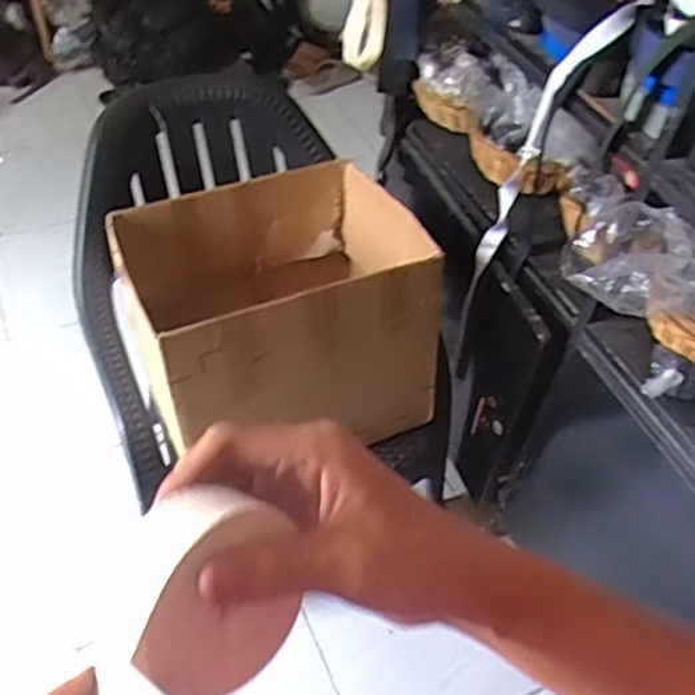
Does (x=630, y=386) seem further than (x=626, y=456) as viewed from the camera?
No

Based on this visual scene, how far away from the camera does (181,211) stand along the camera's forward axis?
1.175 meters

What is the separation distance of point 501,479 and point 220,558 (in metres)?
1.164

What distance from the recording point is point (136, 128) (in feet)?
4.035

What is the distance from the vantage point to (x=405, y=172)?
4.280ft

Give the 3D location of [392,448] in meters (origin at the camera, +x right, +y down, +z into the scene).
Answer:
(0.076, 0.172, 1.272)

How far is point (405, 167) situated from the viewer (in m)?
1.297

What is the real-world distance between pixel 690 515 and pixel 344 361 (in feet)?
1.712

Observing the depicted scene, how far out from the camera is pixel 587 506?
125.7 centimetres

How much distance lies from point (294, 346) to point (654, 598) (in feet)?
2.242

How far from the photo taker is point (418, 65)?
115.0cm

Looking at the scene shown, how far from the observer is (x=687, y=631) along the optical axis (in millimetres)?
330

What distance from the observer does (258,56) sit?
7.637 ft

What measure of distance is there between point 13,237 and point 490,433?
52.39 inches

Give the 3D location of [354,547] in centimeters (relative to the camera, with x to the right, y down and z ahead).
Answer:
(0.3, 7.1, 26.2)

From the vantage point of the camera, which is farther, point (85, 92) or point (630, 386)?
point (85, 92)

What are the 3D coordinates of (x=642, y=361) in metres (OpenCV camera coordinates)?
(0.383, 0.018, 0.963)

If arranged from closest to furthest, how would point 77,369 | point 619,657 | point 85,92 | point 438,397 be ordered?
point 619,657
point 438,397
point 77,369
point 85,92

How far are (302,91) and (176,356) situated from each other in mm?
1566

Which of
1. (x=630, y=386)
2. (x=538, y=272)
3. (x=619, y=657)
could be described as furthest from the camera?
(x=538, y=272)

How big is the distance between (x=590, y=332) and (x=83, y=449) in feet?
3.598

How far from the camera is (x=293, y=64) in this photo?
2343mm

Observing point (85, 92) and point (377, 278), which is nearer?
point (377, 278)
